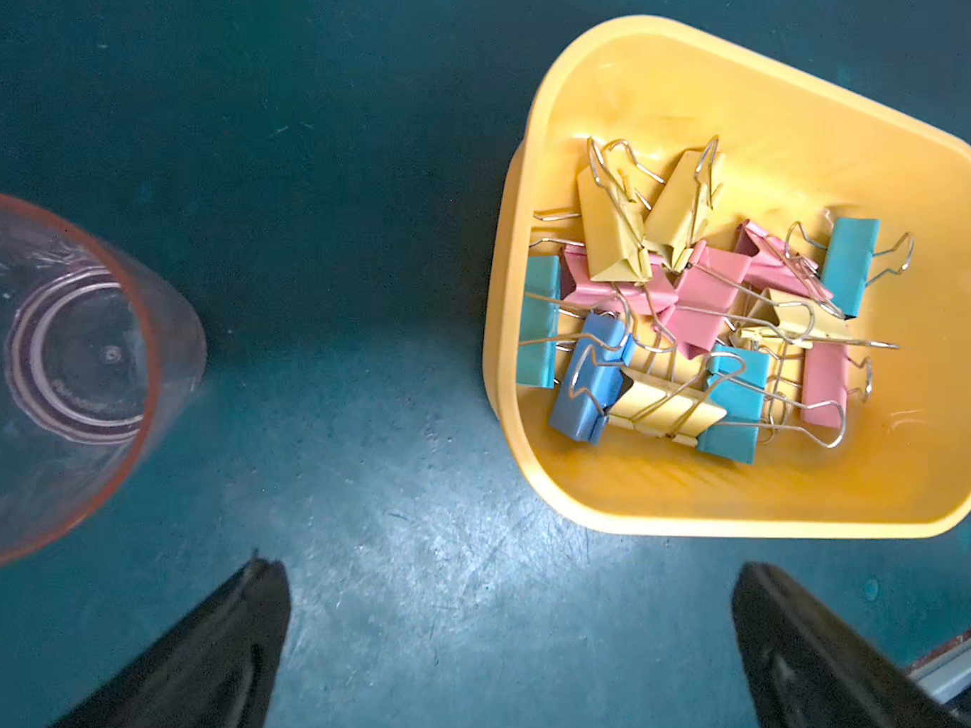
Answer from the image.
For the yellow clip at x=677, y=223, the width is 2.4 centimetres.
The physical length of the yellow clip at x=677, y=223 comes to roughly 5.2 centimetres.
